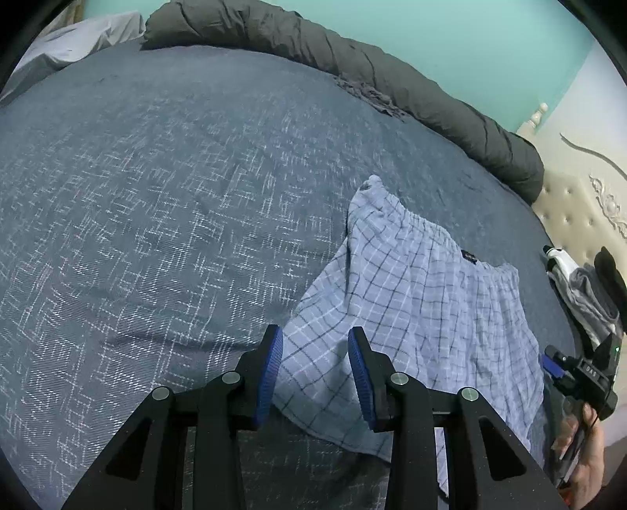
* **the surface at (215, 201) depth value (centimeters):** 16.8
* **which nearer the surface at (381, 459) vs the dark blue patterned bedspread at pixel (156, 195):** surface at (381, 459)
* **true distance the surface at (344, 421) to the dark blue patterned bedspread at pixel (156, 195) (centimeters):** 19.8
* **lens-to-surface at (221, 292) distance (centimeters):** 13.7
